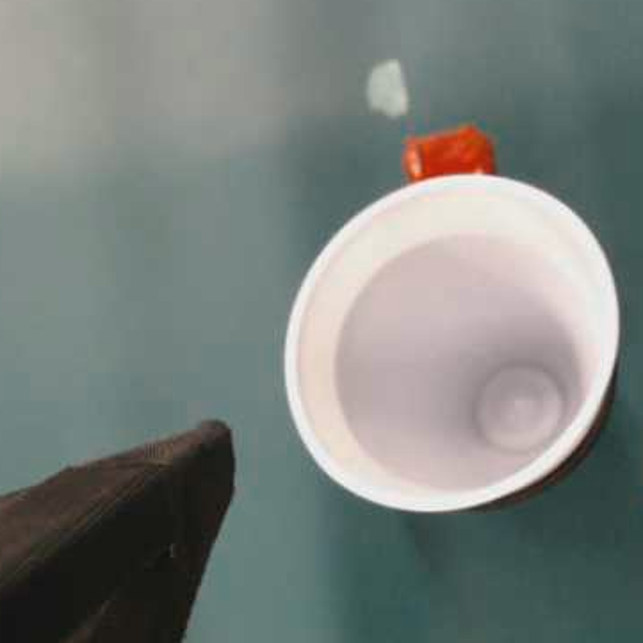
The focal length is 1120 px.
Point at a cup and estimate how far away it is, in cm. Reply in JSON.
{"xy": [455, 339], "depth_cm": 30.3}
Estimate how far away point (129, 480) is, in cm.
9.2
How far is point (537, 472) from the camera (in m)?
0.238
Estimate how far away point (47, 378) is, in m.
0.336
